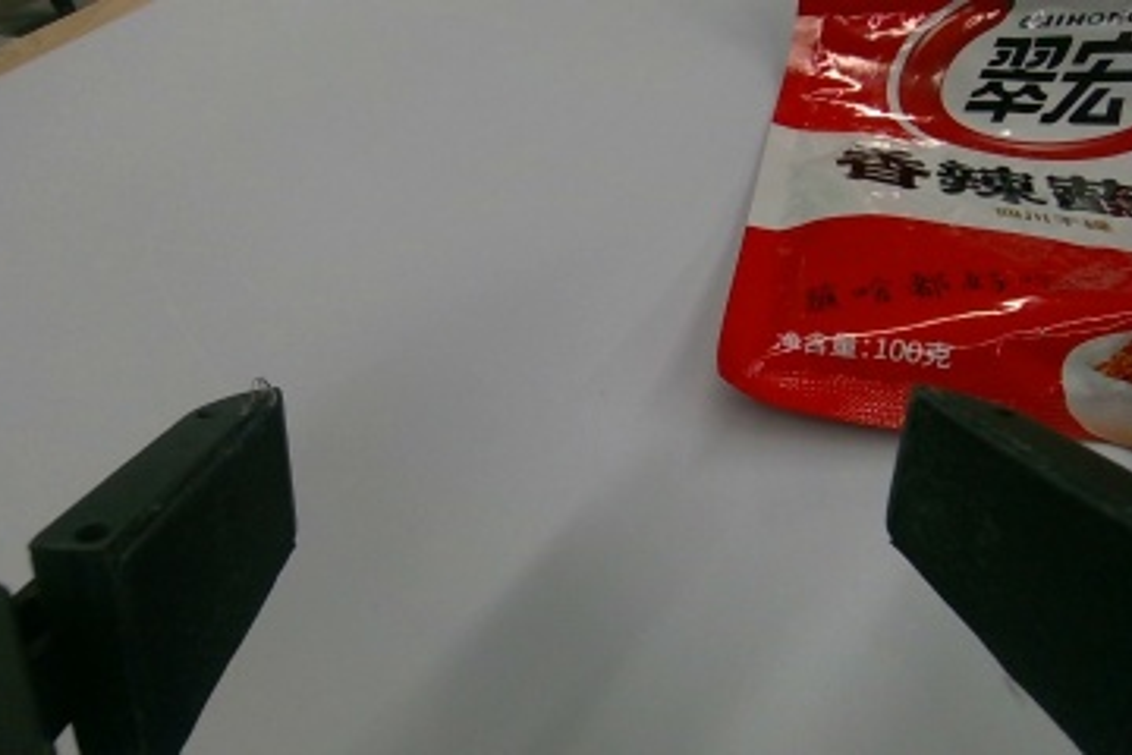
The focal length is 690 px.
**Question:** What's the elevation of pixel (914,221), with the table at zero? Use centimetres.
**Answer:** approximately 1.6 centimeters

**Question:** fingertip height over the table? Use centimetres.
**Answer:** approximately 5.3 centimeters

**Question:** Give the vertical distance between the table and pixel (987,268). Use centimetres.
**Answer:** approximately 2.1 centimeters

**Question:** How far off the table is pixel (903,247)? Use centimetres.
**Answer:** approximately 1.9 centimeters

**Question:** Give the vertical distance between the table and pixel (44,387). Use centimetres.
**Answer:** approximately 0.0 centimeters

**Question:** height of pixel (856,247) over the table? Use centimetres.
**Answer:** approximately 1.7 centimeters

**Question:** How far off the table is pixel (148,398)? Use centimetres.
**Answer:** approximately 0.0 centimeters

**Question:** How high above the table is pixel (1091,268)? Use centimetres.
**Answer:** approximately 1.9 centimeters

